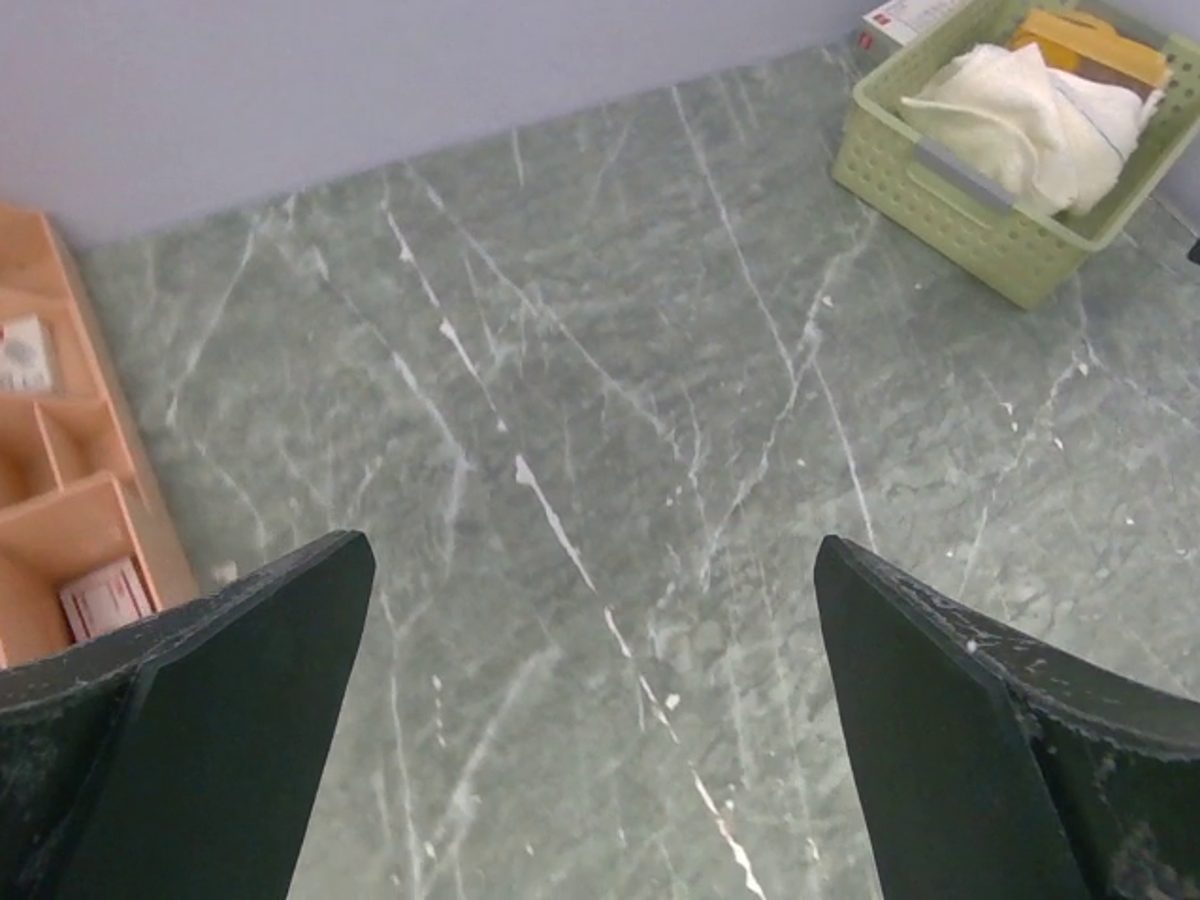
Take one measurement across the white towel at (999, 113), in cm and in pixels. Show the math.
Physical size ≈ 16.2 cm
Endpoints: (927, 86), (1125, 161)
Apparent size = √((1125 − 927)² + (161 − 86)²) = 212 px
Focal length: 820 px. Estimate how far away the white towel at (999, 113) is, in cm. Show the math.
Depth = focal length × physical size / apparent size = 820 × 16.2 / 212 = 62.7 cm
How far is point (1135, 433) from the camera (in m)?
0.570
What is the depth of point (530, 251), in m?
0.592
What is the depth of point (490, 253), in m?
0.588
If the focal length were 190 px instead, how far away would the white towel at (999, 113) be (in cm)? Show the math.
Depth = focal length × physical size / apparent size = 190 × 16.2 / 212 = 14.5 cm
